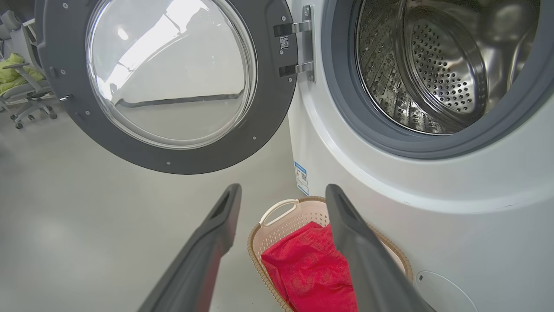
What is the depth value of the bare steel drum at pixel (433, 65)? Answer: Its depth is about 524 mm.
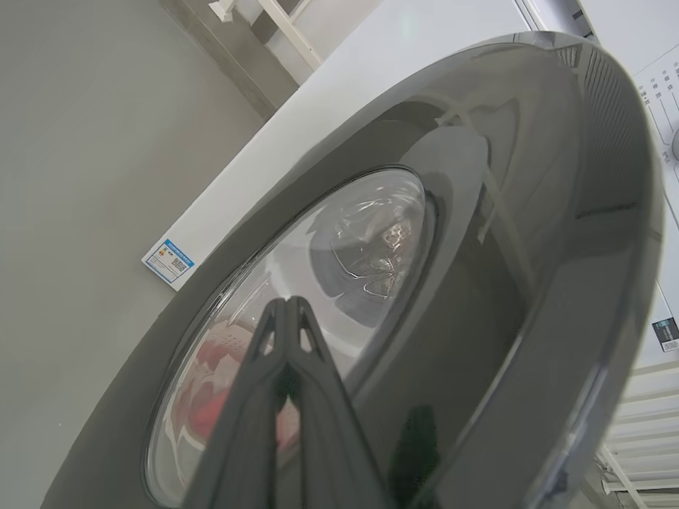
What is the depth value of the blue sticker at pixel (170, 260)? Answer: Its depth is about 628 mm.
